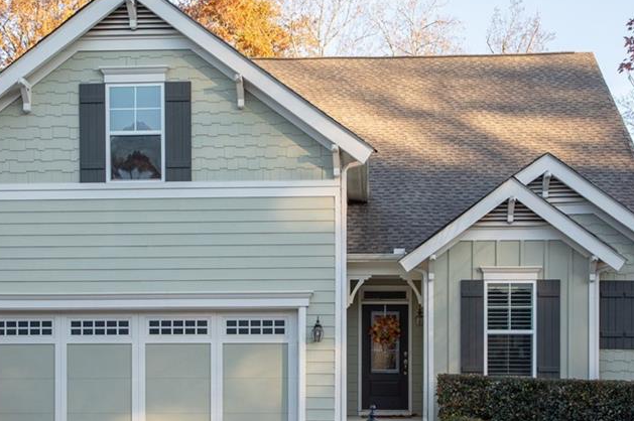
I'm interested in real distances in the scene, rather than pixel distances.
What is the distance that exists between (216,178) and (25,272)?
3.05 m

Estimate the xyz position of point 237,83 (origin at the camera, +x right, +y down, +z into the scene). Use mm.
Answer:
(-1118, -1789, 14350)

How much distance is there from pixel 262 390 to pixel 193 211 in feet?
8.99

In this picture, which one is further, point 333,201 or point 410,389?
point 410,389

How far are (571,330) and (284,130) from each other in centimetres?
532

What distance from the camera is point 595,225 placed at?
53.1 ft

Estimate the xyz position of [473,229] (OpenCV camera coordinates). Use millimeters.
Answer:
(2388, 286, 15717)

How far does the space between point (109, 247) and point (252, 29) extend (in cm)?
1741

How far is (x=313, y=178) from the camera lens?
1453 centimetres

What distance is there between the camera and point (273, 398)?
14.5m

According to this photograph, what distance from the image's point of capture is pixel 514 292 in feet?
51.5

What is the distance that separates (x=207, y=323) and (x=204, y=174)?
2139 mm

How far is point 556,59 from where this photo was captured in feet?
72.2

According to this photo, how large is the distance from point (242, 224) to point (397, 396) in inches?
211

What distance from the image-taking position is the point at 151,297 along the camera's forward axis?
1444cm

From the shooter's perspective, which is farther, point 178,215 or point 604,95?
point 604,95

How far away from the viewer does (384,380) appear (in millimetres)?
18106

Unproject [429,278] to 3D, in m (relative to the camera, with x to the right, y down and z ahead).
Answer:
(1.73, 1.04, 15.73)

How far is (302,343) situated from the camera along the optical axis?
1438cm

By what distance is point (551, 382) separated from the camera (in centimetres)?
1455

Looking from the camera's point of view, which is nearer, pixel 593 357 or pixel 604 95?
pixel 593 357
